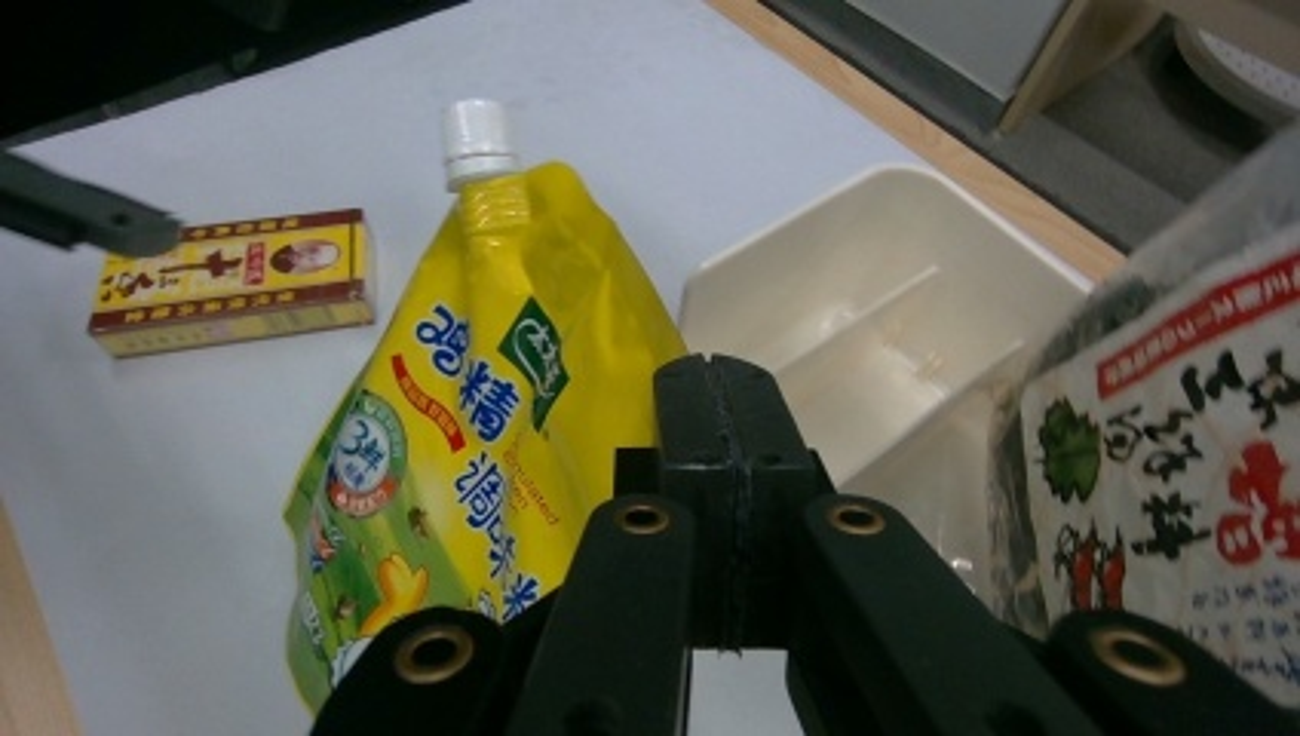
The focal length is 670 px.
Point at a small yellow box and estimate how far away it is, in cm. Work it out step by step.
Position in the image: (231, 280)
Opposite edges: (92, 301), (371, 263)
Apparent size = sqrt((371 - 92)^2 + (301 - 263)^2) = 282 px
Real size ≈ 12.4 cm
Depth = focal length * real size / apparent size = 670 * 12.4 / 282 = 29.5 cm
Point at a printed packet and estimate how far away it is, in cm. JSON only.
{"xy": [1178, 461], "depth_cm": 16.7}
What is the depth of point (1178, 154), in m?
1.38
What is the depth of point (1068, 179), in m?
1.33
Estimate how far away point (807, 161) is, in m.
0.41
